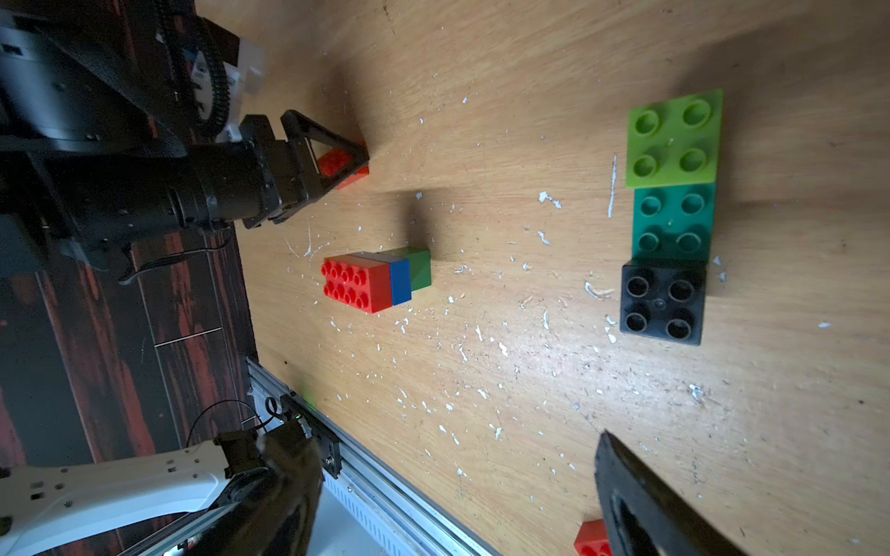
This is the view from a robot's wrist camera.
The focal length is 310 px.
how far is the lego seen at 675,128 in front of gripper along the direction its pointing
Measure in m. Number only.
0.073

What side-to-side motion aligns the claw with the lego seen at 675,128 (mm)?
87 to the right

